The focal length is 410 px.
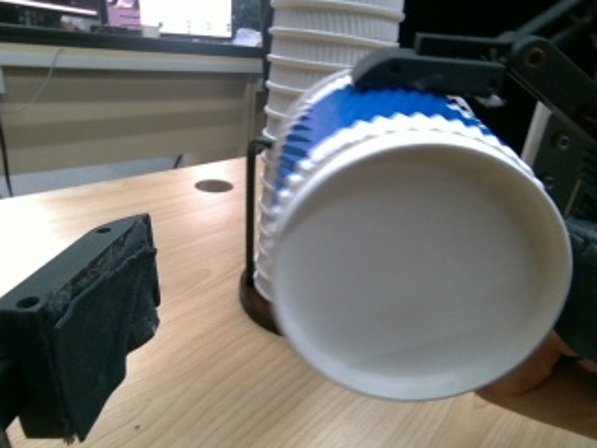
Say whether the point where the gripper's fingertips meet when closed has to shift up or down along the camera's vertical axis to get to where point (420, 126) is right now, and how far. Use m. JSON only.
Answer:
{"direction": "up", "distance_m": 0.026}

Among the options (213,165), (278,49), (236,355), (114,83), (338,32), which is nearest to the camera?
(338,32)

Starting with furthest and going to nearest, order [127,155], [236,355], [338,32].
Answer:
1. [127,155]
2. [236,355]
3. [338,32]

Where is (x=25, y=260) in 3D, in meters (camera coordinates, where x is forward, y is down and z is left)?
(0.335, 0.030, 0.224)

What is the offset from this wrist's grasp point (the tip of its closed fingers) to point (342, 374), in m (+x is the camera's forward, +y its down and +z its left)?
(-0.027, 0.024, 0.002)

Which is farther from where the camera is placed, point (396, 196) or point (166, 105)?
point (166, 105)

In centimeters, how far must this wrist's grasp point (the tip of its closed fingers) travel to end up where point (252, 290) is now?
20.2

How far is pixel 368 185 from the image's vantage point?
7.2 cm

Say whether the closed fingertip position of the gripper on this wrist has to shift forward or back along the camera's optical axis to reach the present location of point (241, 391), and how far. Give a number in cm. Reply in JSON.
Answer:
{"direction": "forward", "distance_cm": 12.1}

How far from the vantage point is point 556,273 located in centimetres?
7.2

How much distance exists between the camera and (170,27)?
75.10 inches

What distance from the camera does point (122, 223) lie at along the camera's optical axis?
0.278ft

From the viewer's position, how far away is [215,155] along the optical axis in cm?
201.7

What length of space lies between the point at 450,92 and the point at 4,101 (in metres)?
1.570

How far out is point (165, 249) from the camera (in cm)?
37.4

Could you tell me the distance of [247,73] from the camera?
1.891 meters

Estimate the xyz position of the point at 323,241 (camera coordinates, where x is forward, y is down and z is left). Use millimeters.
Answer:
(76, 3, -5)

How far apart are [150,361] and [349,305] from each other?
0.207 meters

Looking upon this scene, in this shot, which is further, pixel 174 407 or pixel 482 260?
pixel 174 407

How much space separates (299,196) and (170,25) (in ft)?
7.011

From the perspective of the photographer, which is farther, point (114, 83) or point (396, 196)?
point (114, 83)

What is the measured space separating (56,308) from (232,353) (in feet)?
0.693

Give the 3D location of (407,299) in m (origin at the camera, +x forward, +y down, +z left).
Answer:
(0.079, 0.015, -0.021)

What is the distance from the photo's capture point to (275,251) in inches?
3.01

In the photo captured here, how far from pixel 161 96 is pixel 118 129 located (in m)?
0.223

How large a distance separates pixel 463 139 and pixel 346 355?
0.049 m

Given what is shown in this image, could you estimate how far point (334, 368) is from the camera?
8.5 cm
